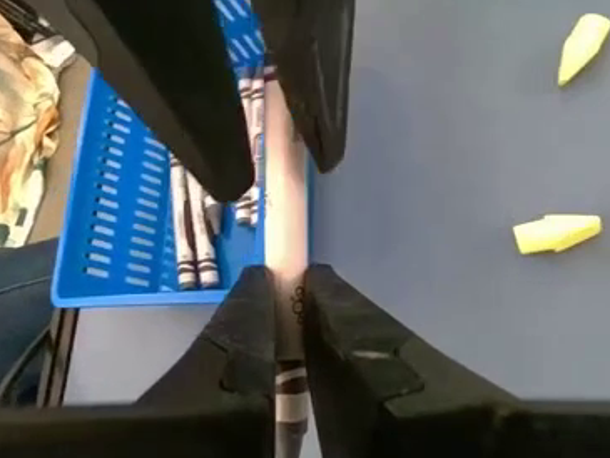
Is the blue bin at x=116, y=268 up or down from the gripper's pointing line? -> Down.
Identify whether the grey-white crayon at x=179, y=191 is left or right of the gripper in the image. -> Left.
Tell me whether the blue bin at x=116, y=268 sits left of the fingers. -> Yes.
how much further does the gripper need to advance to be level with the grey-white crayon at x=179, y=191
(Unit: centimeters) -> Approx. 17.2 centimeters.
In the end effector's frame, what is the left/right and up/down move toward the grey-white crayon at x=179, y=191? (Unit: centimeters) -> Left by 4.0 centimeters and down by 3.7 centimeters.
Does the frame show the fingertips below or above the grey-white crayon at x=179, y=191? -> Below.
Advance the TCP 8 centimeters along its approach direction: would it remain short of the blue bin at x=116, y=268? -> Yes.
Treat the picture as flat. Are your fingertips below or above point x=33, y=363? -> Above.
